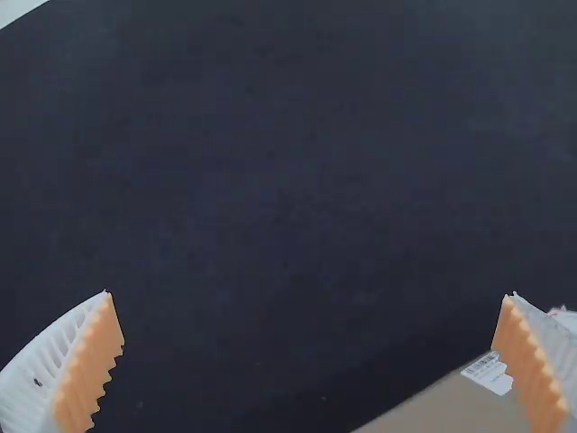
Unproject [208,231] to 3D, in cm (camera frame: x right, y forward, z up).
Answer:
(-8.0, 38.4, -0.5)

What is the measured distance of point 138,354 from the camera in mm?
339

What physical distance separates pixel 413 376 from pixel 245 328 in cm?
12.3

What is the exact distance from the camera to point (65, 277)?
36.9cm

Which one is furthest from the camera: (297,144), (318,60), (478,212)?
(318,60)

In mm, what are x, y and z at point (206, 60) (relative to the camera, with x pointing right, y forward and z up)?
(-107, 476, 169)

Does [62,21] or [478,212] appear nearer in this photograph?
[478,212]

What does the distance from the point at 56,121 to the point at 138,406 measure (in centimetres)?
31.1

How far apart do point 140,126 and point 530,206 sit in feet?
1.181

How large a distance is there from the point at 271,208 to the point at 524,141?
238 mm

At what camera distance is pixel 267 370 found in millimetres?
332

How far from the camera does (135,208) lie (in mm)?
397

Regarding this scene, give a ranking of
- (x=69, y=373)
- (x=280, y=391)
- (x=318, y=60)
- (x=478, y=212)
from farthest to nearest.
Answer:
(x=318, y=60), (x=478, y=212), (x=280, y=391), (x=69, y=373)

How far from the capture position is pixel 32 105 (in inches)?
18.46

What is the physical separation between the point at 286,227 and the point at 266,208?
24mm

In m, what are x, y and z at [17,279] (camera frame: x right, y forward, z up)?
(-0.263, 0.370, -0.048)

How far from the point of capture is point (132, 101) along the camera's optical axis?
1.498 feet

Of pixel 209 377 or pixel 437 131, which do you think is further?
pixel 437 131

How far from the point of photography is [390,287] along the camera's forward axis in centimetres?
35.7

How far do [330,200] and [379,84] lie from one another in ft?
0.446

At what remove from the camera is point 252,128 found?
431 mm

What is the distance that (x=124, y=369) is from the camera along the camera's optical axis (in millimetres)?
333

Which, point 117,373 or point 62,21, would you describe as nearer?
point 117,373
